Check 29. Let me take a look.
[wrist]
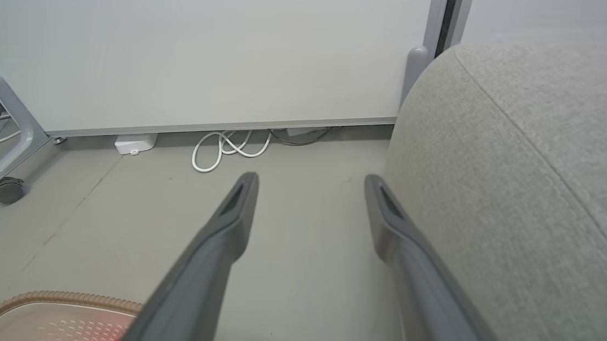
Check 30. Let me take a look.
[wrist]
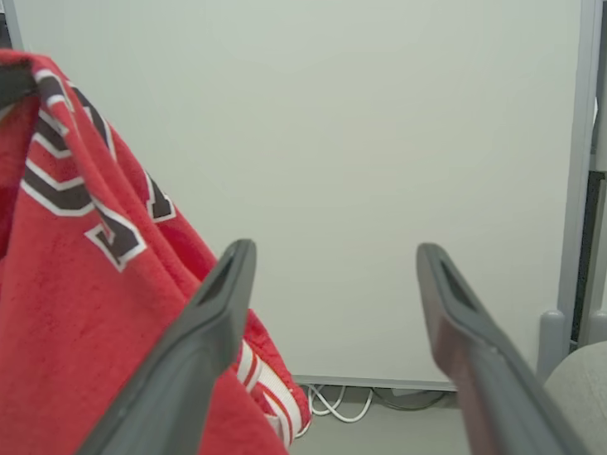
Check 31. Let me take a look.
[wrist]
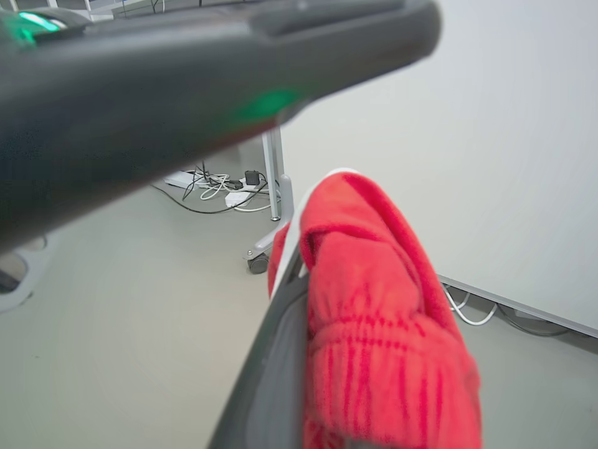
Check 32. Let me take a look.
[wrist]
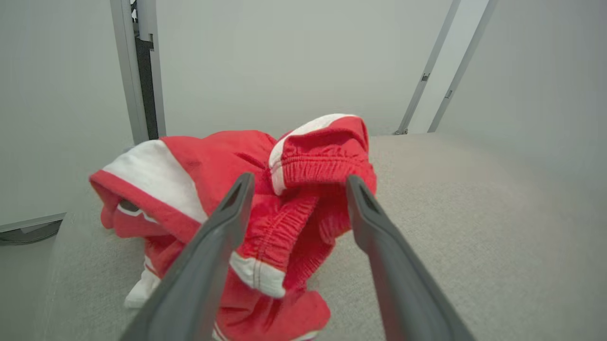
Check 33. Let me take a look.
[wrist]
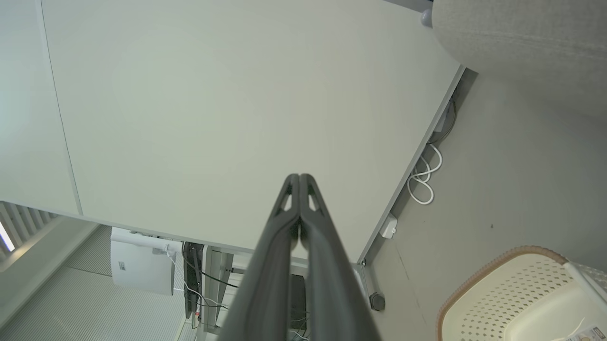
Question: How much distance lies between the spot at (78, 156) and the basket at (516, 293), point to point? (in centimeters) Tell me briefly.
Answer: approx 124.4cm

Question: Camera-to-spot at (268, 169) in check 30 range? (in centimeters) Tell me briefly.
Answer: Close to 74.3cm.

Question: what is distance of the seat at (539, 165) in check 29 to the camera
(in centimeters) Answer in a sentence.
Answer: Its depth is about 12.9cm.

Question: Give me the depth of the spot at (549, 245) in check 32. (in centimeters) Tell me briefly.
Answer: 32.6cm from the camera.

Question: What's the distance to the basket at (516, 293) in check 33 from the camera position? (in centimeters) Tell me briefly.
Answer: 39.6cm or so.

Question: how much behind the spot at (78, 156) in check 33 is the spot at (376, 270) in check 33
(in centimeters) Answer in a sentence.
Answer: It's 24.3cm farther away.

